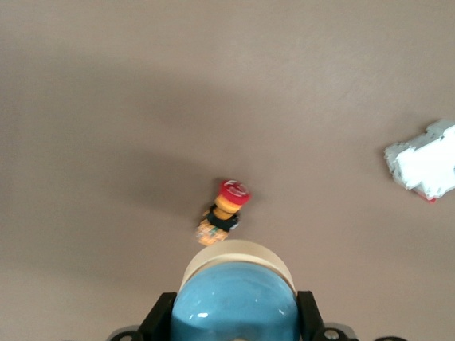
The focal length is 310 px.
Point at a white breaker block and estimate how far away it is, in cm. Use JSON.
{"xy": [430, 158], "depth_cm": 32.7}
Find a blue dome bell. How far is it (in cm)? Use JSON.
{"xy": [235, 319], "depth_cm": 12.0}
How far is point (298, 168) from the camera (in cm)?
36.4
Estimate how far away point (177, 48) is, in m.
0.321
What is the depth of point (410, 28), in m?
0.316
